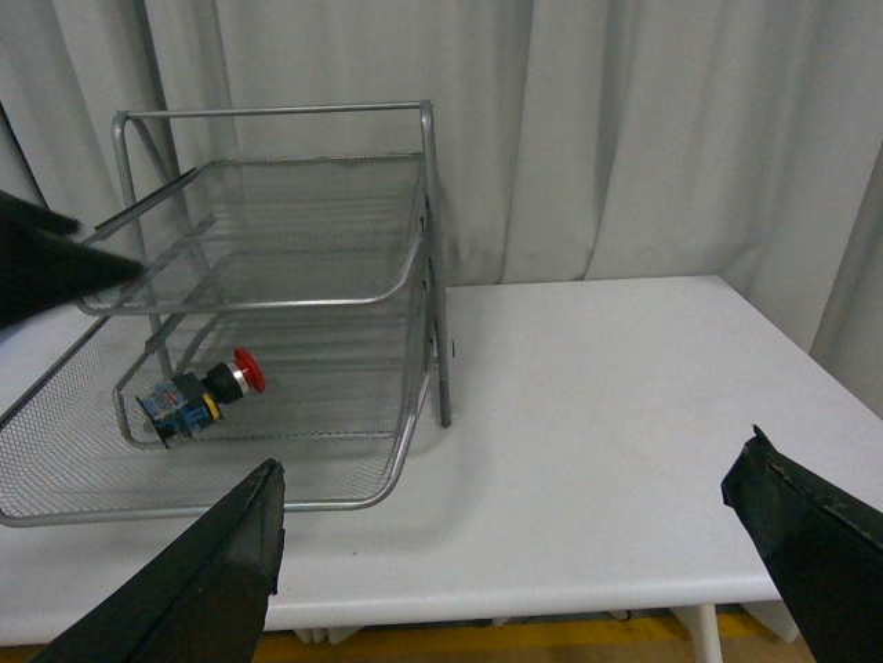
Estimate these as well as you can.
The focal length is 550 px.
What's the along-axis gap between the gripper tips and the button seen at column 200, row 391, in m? 0.233 m
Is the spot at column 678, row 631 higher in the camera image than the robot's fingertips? No
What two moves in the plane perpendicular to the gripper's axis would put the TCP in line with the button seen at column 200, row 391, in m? Left: 0.176 m, down: 0.152 m
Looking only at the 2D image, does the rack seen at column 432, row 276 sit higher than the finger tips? Yes
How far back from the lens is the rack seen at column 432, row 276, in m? 0.481 m
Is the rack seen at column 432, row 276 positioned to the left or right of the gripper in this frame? Left
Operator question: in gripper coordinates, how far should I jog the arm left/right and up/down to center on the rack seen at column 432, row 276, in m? Left: 0.018 m, down: 0.125 m
